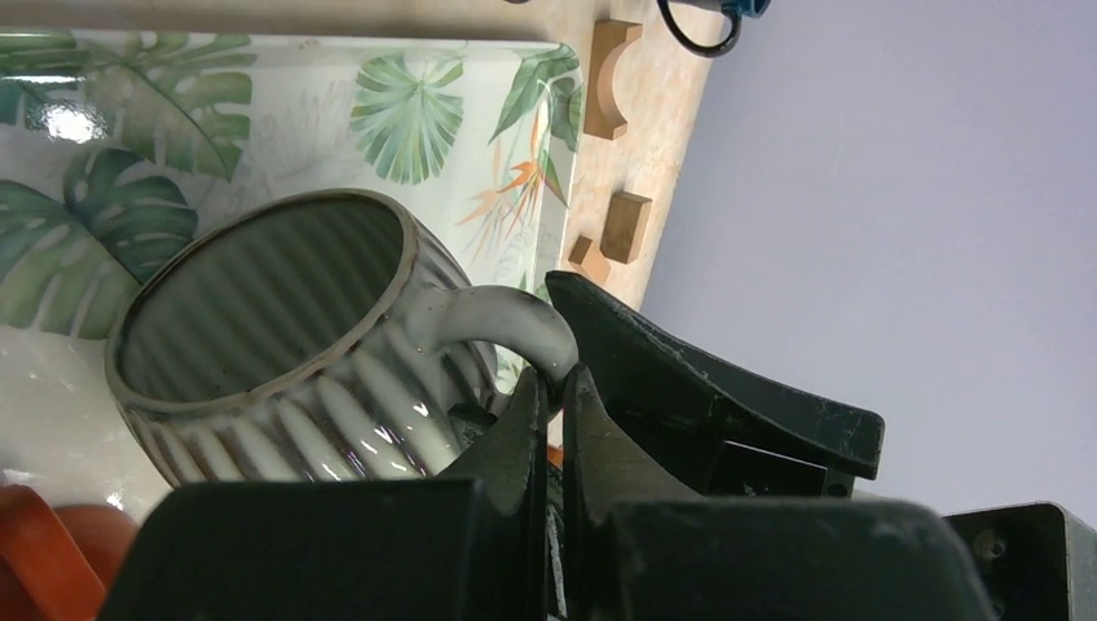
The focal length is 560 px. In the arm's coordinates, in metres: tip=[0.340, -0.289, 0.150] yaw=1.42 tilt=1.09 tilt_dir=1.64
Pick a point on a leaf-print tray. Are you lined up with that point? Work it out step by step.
Leaf-print tray: at (170, 128)
Spot straight below the gripper: (344, 299)
Gap right in the image: about -0.006 m
Gap up in the image: about 0.049 m
Image right, in the arm's axes = (cos(yaw), sin(yaw)) = (cos(1.42), sin(1.42)) = (0.150, 0.989)
Image up, in the arm's axes = (-sin(yaw), cos(yaw)) = (-0.989, 0.150)
Move = gap right * image right + gap up * image up = -0.006 * (0.150, 0.989) + 0.049 * (-0.989, 0.150) = (-0.049, 0.001) m
Target = tip + move = (0.340, -0.289) + (-0.049, 0.001) = (0.291, -0.288) m
Distance to move = sqrt((-0.049)^2 + 0.001^2) = 0.049 m
Lined up (within 0.02 m)? 0.049 >= 0.02, so no
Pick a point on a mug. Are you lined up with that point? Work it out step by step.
Mug: at (348, 278)
Spot straight below the gripper: (344, 299)
Gap right in the image: about 0.004 m
Gap up in the image: about 0.005 m
Image right, in the arm's axes = (cos(yaw), sin(yaw)) = (cos(1.42), sin(1.42)) = (0.150, 0.989)
Image up, in the arm's axes = (-sin(yaw), cos(yaw)) = (-0.989, 0.150)
Move = gap right * image right + gap up * image up = 0.004 * (0.150, 0.989) + 0.005 * (-0.989, 0.150) = (-0.004, 0.005) m
Target = tip + move = (0.340, -0.289) + (-0.004, 0.005) = (0.336, -0.284) m
Distance to move = sqrt((-0.004)^2 + 0.005^2) = 0.006 m
Lined up (within 0.02 m)? 0.006 < 0.02, so yes
